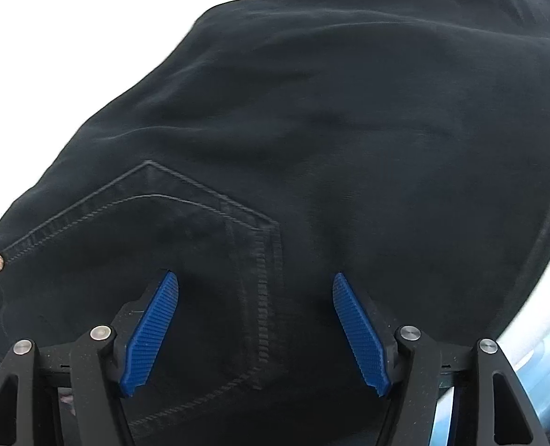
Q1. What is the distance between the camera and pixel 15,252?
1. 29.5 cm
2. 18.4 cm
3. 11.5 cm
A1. 3

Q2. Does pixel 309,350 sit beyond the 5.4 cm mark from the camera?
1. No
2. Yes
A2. 2

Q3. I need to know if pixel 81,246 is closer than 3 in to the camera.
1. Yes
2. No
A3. 2

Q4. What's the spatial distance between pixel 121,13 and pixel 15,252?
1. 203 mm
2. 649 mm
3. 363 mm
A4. 1

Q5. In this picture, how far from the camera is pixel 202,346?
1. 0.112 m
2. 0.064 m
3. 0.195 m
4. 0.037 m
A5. 1

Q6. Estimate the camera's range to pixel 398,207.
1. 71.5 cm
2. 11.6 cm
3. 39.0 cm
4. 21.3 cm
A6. 2

